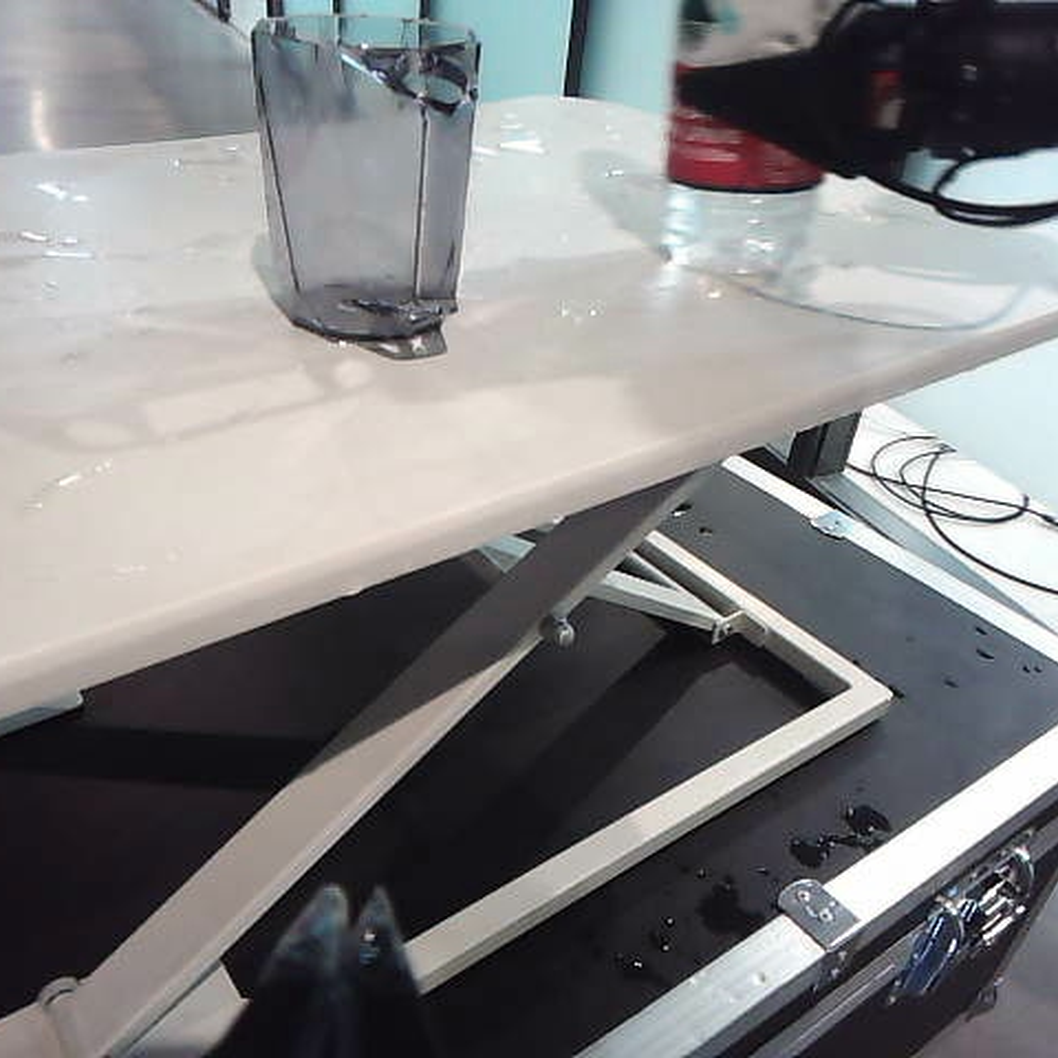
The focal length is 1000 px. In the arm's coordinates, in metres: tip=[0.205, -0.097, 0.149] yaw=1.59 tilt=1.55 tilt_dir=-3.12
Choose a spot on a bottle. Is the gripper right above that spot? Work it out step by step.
Bottle: pixel (741, 203)
Where the gripper would land: below the picture
Error right in the picture ≈ 0.141 m
Error up in the picture ≈ 0.415 m
Picture right, in the arm's axes = (cos(yaw), sin(yaw)) = (cos(1.59), sin(1.59)) = (-0.019, 1.000)
Picture up, in the arm's axes = (-sin(yaw), cos(yaw)) = (-1.000, -0.019)
Move = error right × picture right + error up × picture up = 0.141 × (-0.019, 1.000) + 0.415 × (-1.000, -0.019) = (-0.418, 0.133) m
Target = tip + move = (0.205, -0.097) + (-0.418, 0.133) = (-0.213, 0.036) m
Distance to move = √((-0.418)² + 0.133²) = 0.439 m
Lined up (within 0.02 m)? 0.439 ≥ 0.02, so no
